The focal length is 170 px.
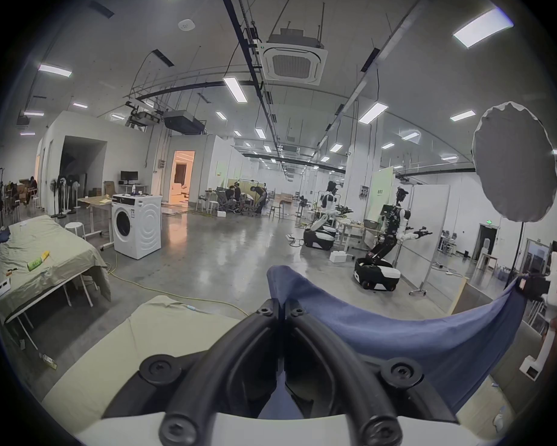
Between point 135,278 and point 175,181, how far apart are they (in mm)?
6555

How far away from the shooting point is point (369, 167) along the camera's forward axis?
5382 mm

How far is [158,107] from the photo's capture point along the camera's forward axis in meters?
4.78

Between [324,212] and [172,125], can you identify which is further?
[172,125]

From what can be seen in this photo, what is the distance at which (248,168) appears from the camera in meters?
7.71

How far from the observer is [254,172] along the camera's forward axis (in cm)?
775.2

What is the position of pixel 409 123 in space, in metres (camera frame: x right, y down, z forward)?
(5.577, -4.346, 5.106)

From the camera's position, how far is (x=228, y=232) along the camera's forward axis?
416.0 centimetres

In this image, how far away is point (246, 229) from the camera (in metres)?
4.64

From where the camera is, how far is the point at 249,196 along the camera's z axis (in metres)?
6.84

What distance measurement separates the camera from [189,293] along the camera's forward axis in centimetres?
154.5

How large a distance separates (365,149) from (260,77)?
4.24 m

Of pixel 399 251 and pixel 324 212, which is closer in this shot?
pixel 399 251

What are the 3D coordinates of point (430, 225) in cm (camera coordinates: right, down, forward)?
(246.9, 2.7, 206.8)

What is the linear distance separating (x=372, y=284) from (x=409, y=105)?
20.808ft

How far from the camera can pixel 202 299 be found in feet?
5.01

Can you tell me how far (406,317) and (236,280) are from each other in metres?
2.21

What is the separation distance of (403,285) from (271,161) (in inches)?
282.16

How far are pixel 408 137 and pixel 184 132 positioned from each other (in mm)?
9840

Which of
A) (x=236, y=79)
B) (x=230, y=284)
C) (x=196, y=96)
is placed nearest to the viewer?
(x=230, y=284)

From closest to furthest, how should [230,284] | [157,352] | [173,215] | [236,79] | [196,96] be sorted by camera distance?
[157,352]
[230,284]
[236,79]
[173,215]
[196,96]

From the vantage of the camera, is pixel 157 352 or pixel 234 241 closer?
pixel 157 352

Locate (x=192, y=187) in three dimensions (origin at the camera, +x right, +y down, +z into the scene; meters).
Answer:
(-3.595, -1.480, 6.545)
